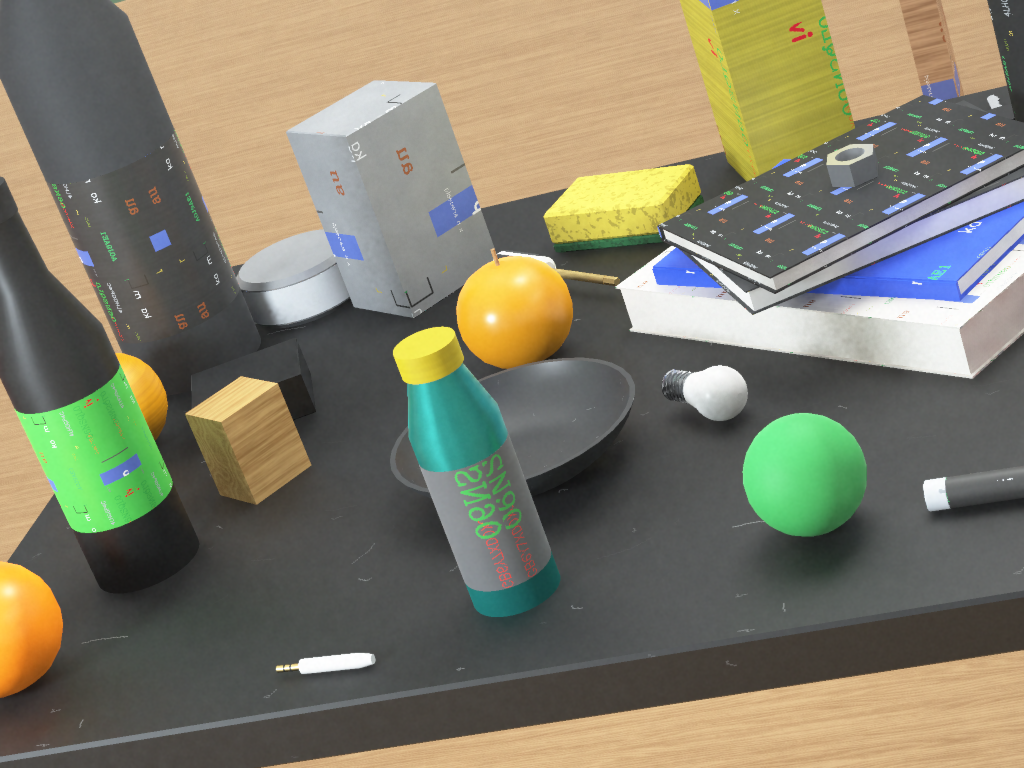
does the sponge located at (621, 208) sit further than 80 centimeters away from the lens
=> Yes
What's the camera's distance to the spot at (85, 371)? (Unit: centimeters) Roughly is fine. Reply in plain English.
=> The camera depth at the spot at (85, 371) is 111 centimeters.
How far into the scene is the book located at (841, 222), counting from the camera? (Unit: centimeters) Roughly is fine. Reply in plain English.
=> The camera depth at the book located at (841, 222) is 113 centimeters.
